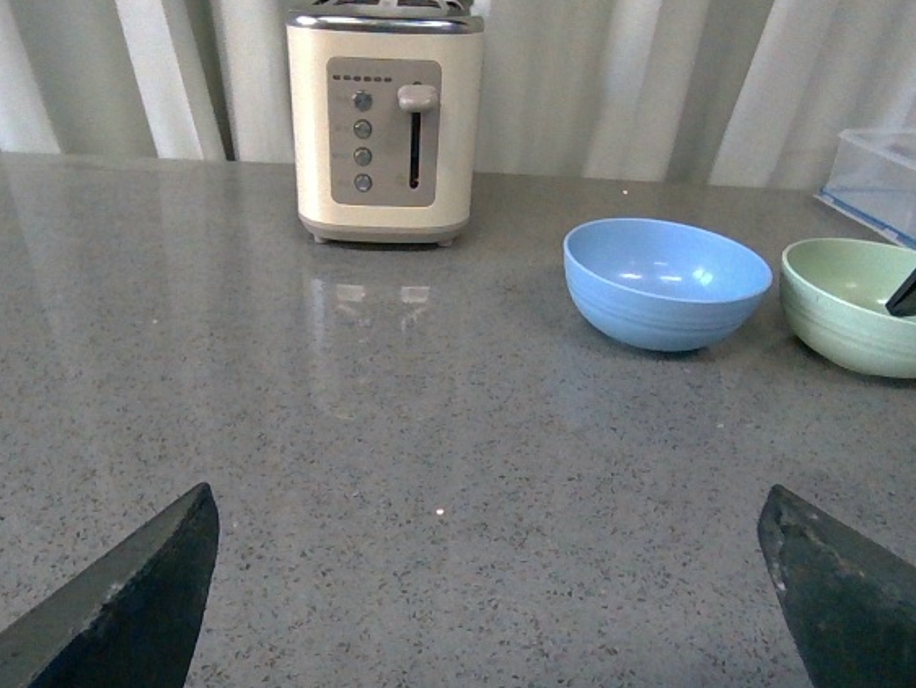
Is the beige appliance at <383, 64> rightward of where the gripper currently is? No
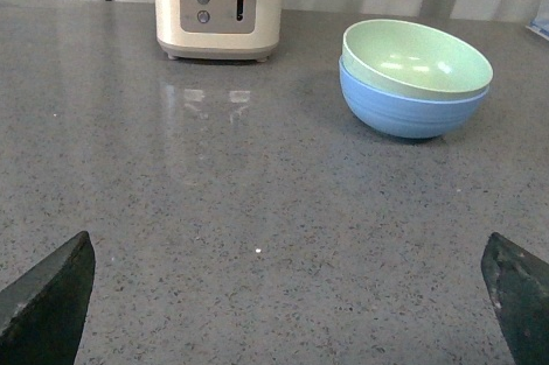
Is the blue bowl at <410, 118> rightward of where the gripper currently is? Yes
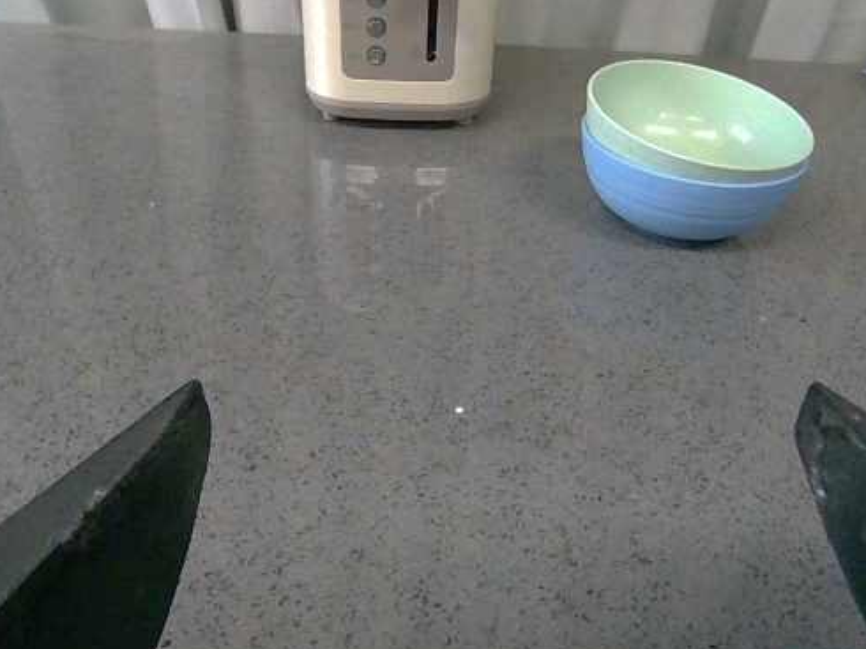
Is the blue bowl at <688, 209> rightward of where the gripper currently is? Yes
